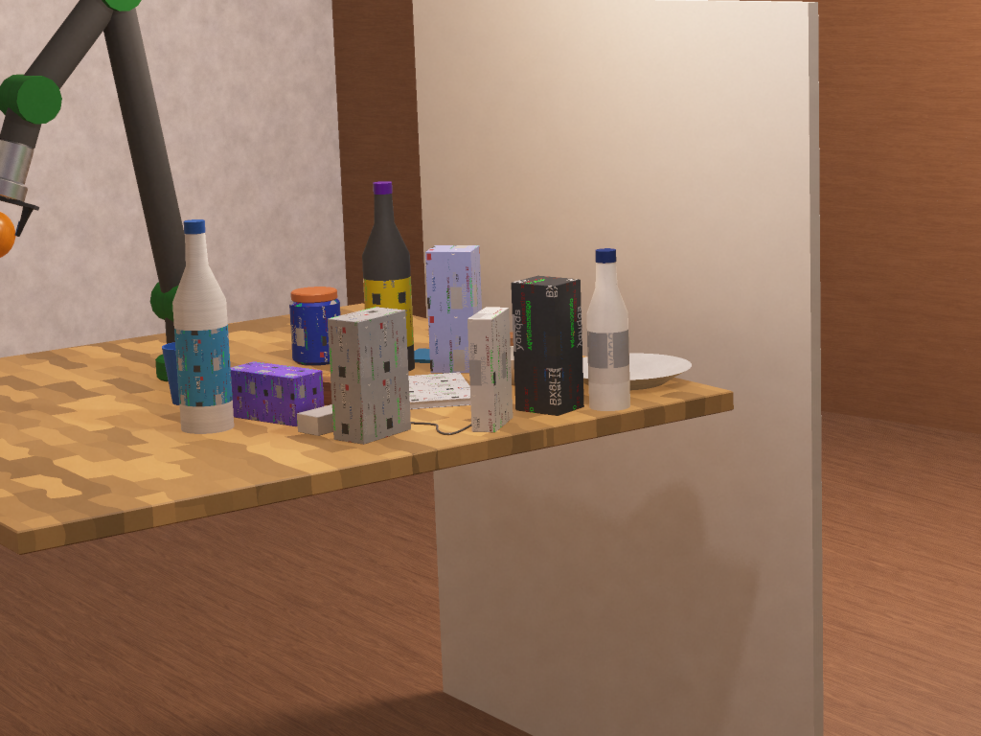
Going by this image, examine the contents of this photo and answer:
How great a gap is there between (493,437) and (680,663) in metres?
0.86

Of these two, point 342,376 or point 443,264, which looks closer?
point 342,376

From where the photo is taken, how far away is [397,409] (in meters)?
3.07

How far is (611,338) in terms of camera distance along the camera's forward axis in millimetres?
3142

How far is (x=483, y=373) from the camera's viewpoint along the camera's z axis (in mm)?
3045

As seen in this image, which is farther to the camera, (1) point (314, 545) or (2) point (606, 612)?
(1) point (314, 545)

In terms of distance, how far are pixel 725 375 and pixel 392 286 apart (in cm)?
55.3

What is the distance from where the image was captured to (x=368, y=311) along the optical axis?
3.06 m

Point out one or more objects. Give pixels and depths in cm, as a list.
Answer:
- bottle [201, 341]: 309.1 cm

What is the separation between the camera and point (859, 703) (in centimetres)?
423.4

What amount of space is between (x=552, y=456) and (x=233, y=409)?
88.7 centimetres

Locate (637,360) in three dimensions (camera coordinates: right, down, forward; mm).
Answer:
(231, -11, 3429)

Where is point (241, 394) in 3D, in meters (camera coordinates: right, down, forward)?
(-0.363, 0.039, 3.196)

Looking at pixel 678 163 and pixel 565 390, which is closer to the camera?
pixel 565 390

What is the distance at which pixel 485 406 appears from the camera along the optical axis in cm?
305.4

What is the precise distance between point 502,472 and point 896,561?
1.43 m

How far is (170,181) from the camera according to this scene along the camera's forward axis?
3427 mm

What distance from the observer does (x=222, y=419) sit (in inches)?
123.01
